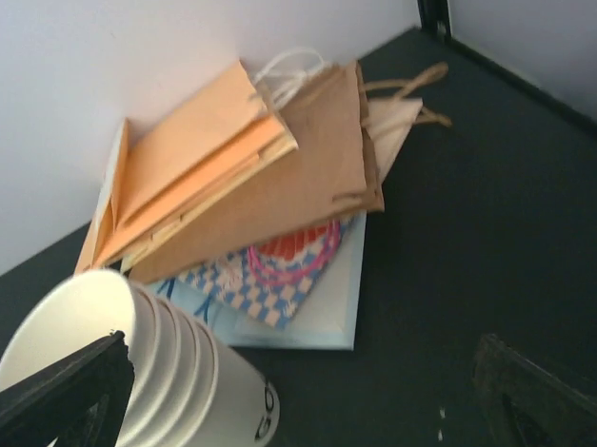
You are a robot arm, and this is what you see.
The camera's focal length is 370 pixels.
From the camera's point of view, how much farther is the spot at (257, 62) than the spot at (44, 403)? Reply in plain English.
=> Depth-wise, the spot at (257, 62) exceeds the spot at (44, 403) by 46.6 cm.
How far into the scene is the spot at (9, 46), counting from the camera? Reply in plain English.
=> In camera coordinates, the spot at (9, 46) has a depth of 43.3 cm.
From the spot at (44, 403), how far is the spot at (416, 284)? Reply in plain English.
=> The spot at (44, 403) and the spot at (416, 284) are 28.6 cm apart.
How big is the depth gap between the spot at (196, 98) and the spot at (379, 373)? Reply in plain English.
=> Along the viewing axis, the spot at (196, 98) lies beyond the spot at (379, 373) by 23.6 cm.
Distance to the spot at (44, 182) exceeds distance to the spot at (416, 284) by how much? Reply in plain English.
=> The camera's distance to the spot at (44, 182) is greater than its distance to the spot at (416, 284) by 24.6 cm.
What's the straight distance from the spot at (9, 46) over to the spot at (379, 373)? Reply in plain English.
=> In the real scene, the spot at (9, 46) and the spot at (379, 373) are separated by 54.1 cm, point to point.
